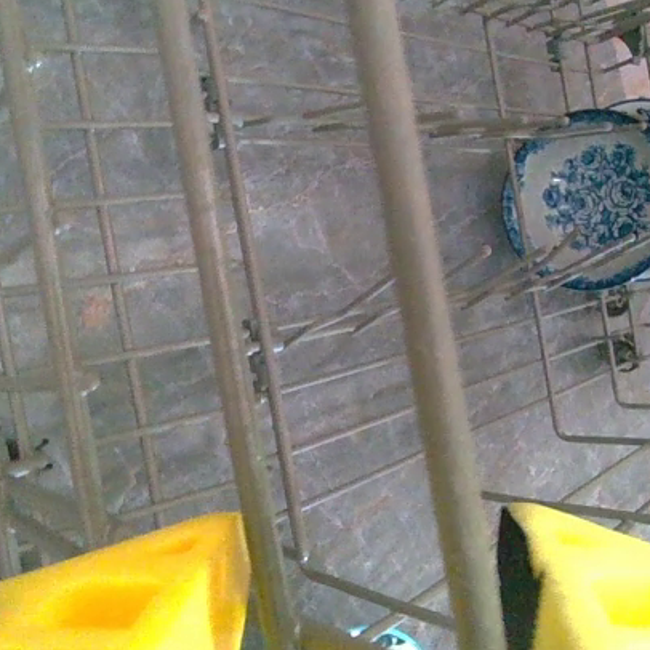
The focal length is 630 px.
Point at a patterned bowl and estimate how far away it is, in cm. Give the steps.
Pixel: (609, 184)
Edge pixels: (588, 111), (615, 285)
Size in pixels = sqrt((615 - 588)**2 + (285 - 111)**2) = 176 px
Actual size ~ 12.6 cm
Distance = focal length * actual size / size in pixels = 630 * 12.6 / 176 = 45.1 cm
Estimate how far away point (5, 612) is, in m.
0.063
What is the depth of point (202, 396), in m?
0.298
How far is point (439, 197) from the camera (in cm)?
42.7
